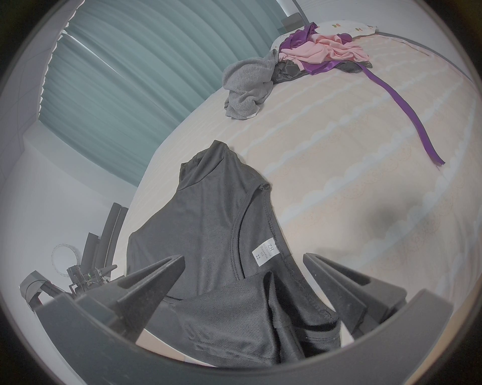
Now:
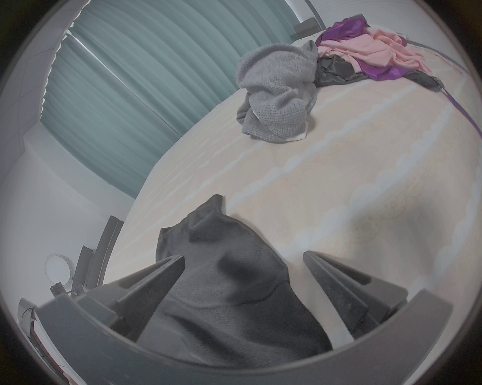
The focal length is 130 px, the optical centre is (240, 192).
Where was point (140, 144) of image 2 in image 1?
[140, 133]
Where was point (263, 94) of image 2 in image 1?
[235, 94]
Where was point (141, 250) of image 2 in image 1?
[158, 199]
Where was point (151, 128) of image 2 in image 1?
[150, 117]
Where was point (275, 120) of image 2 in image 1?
[239, 108]
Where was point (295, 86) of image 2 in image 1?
[252, 88]
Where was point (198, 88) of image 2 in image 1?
[193, 79]
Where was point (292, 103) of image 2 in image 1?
[246, 99]
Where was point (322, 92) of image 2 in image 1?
[275, 87]
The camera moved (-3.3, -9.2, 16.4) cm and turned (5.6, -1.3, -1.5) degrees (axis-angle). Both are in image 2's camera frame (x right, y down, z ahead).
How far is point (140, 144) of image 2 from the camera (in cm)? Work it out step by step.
In image 1: (140, 133)
Lens distortion: too large to triangulate
Estimated depth ~ 137.4 cm
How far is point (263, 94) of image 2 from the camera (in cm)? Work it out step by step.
In image 1: (235, 94)
Lens distortion: too large to triangulate
Estimated depth ~ 14.7 cm
